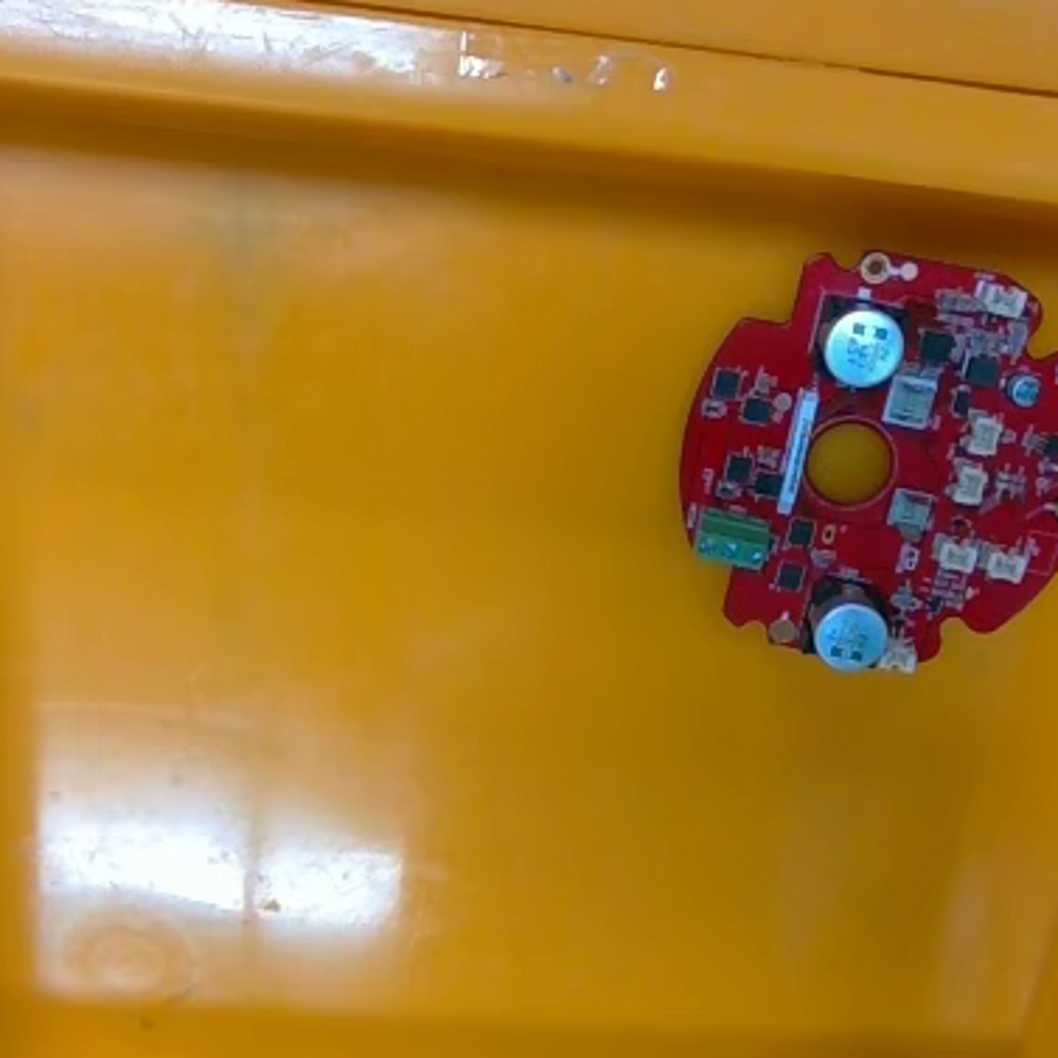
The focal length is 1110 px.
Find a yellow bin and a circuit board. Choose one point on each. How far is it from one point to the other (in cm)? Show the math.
Yellow bin: at (338, 248), depth ≈ 23.2 cm
Circuit board: at (989, 464), depth ≈ 24.2 cm
Gap across the image ≈ 14.8 cm
Depth gap = 24.2 − 23.2 = 1.0 cm
Straight-line distance = √(gap across the image² + depth gap²) = √(14.8² + 1.0²) = 14.8 cm
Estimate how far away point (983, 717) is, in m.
0.280
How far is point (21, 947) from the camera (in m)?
0.293
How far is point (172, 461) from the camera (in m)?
0.247
